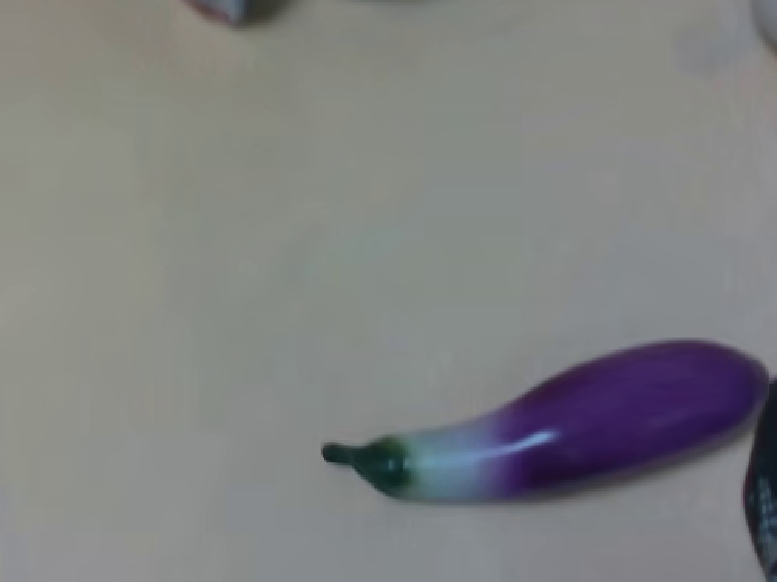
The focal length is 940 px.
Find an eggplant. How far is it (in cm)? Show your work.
Position in the image: (627, 411)
Edges: (378, 489), (763, 367)
Apparent span = √((763 - 378)² + (489 - 367)²) = 404 px
Actual span ≈ 18.1 cm
Depth = focal length · actual span / apparent span = 940 · 18.1 / 404 = 42.1 cm
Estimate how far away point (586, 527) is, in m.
0.422
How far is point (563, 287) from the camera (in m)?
0.468
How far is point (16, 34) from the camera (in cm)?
54.4
